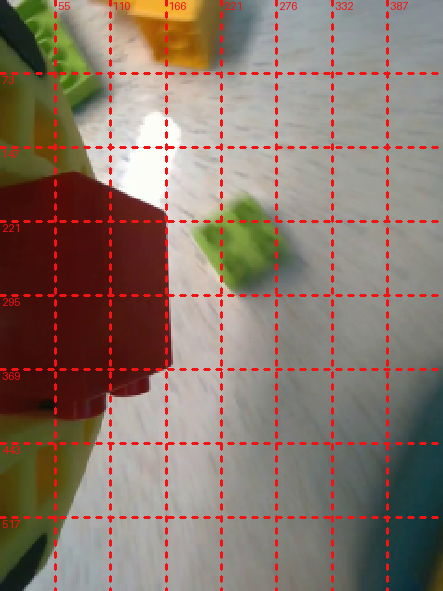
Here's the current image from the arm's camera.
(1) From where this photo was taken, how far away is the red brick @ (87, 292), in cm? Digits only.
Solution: 6.4
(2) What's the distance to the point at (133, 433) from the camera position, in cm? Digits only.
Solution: 17.6
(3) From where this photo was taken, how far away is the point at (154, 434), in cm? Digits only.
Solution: 17.5
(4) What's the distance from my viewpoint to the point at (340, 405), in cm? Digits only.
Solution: 16.1
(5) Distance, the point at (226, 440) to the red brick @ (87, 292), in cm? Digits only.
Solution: 12.7
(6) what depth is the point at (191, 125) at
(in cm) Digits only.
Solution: 18.6
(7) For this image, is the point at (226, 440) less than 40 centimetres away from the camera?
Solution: Yep
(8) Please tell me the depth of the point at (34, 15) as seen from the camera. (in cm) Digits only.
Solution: 19.6
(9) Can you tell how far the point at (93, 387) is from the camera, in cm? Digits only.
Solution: 6.2
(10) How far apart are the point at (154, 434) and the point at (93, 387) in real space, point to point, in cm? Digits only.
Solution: 12.4
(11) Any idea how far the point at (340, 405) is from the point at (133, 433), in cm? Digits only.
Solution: 9.9
